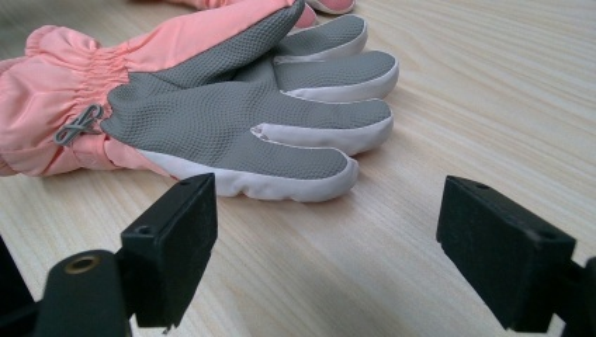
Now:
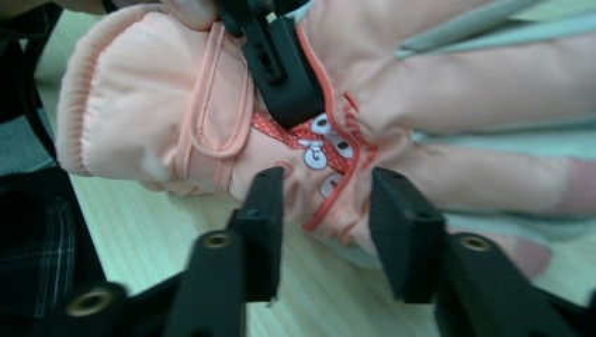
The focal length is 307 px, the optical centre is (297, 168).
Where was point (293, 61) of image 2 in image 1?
moved
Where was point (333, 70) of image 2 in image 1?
moved
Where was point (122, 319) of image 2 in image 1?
on the gripper
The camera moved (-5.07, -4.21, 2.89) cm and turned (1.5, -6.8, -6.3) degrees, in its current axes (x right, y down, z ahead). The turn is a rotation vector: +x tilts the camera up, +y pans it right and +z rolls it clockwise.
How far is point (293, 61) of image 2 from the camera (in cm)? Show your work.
Match in image 1: it moved, so can't triangulate
Depth: about 12.0 cm
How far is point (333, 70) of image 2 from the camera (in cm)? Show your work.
Match in image 1: it moved, so can't triangulate
Depth: about 11.8 cm
